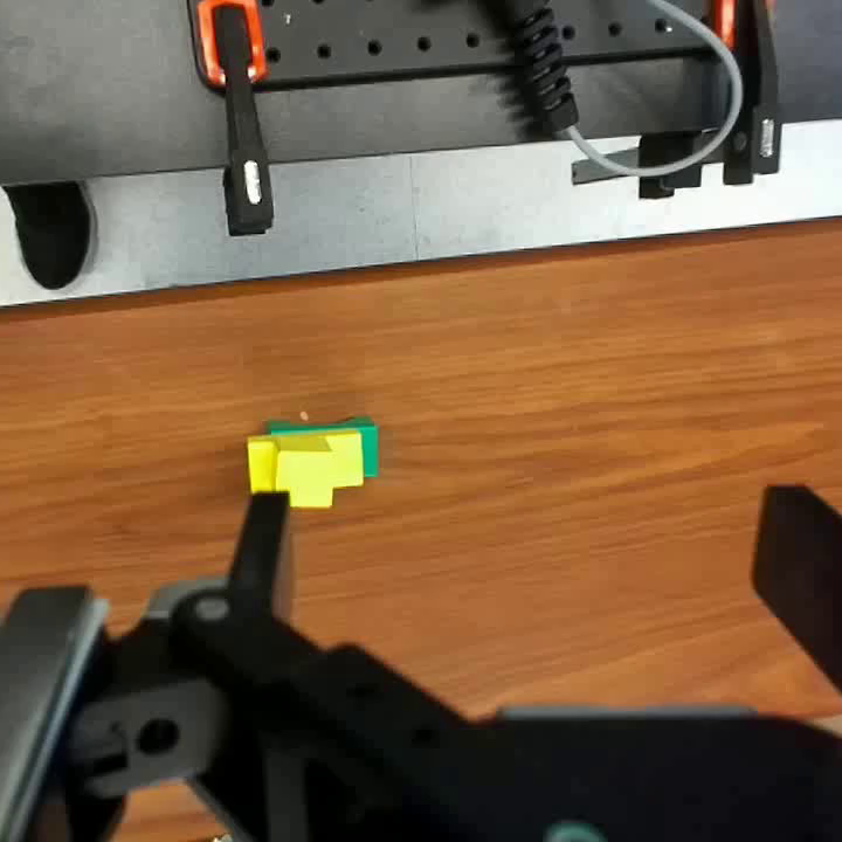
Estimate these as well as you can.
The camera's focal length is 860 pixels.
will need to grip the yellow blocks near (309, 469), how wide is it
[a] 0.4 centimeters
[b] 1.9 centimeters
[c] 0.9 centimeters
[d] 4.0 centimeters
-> d
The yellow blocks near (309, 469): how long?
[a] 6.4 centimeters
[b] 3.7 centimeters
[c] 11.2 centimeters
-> a
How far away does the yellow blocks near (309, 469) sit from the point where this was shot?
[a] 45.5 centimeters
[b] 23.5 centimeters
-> a
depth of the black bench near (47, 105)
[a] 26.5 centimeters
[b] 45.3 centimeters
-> b
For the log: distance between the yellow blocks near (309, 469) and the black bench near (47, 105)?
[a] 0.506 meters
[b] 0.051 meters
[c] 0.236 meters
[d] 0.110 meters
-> c
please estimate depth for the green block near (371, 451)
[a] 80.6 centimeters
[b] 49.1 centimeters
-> b
